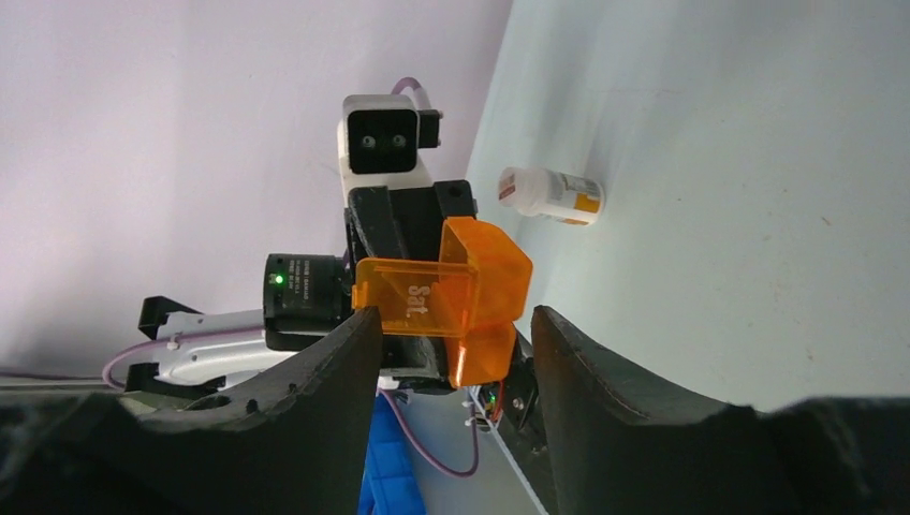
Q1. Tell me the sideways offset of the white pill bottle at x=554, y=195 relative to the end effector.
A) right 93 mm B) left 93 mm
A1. A) right 93 mm

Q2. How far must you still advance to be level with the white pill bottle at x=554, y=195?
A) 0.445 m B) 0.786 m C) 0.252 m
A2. C) 0.252 m

